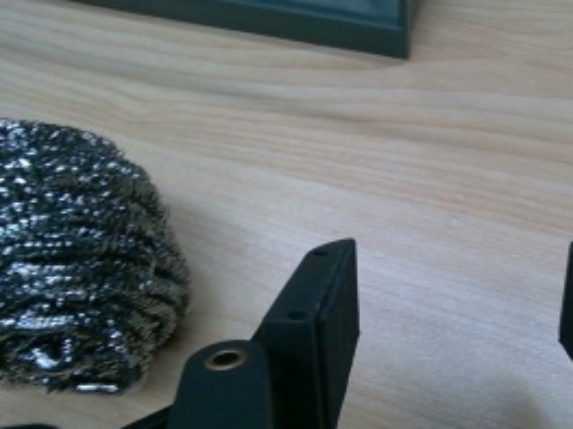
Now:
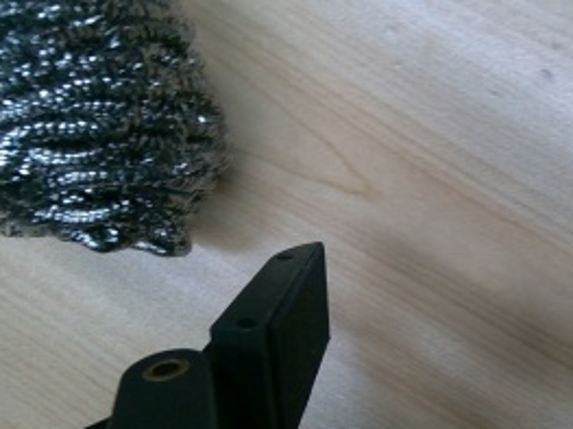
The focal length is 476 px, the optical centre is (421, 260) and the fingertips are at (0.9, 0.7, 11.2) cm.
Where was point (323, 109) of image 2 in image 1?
[275, 270]
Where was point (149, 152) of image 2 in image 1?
[120, 271]
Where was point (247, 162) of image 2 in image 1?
[203, 321]
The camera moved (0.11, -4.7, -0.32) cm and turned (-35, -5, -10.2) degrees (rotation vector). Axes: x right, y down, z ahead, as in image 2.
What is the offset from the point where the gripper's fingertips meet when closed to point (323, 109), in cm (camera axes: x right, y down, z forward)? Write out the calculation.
Match in image 1: (275, 270)
Lens distortion: small
With the camera's turn undone = (275, 270) rotated by (35, 5, 10.2) degrees = (324, -84)
Parallax in y = -84 − 109 = -193 px
Pixels from centre = -84 − 260 = -344 px
Depth = (focal length × move down − pixels from centre × move ahead) ÷ parallax = (476 × (-4.7) − (-344) × (-0.32)) ÷ (-193) = (-2237.2 − 110.08) ÷ (-193) = -2347.28 ÷ (-193) = 12.2 cm
Right of the camera = (x − centre x) × depth ÷ focal length = (323 − 421) × 12.2 ÷ 476 = -2.5 cm
Down from the camera = (y − centre y) × depth ÷ focal length = (109 − 260) × 12.2 ÷ 476 = -3.9 cm
From the fingertips = (right, down, depth) − fingertips = (-2.5, -3.9, 12.2) − (0.9, 0.7, 11.2) = (-3.4, -4.6, 1.0) cm
Between the fingers? no
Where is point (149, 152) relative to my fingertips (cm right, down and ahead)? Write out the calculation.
Match in image 1: (120, 271)
Lens distortion: small
With the camera's turn undone = (120, 271) rotated by (35, 5, 10.2) degrees = (146, -113)
Parallax in y = -113 − 152 = -265 px
Pixels from centre = -113 − 260 = -373 px
Depth = (focal length × move down − pixels from centre × move ahead) ÷ parallax = (476 × (-4.7) − (-373) × (-0.32)) ÷ (-265) = (-2237.2 − 119.36) ÷ (-265) = -2356.56 ÷ (-265) = 8.9 cm
Right of the camera = (x − centre x) × depth ÷ focal length = (149 − 421) × 8.9 ÷ 476 = -5.1 cm
Down from the camera = (y − centre y) × depth ÷ focal length = (152 − 260) × 8.9 ÷ 476 = -2.0 cm
From the fingertips = (right, down, depth) − fingertips = (-5.1, -2.0, 8.9) − (0.9, 0.7, 11.2) = (-6.0, -2.7, -2.3) cm
Between the fingers? no
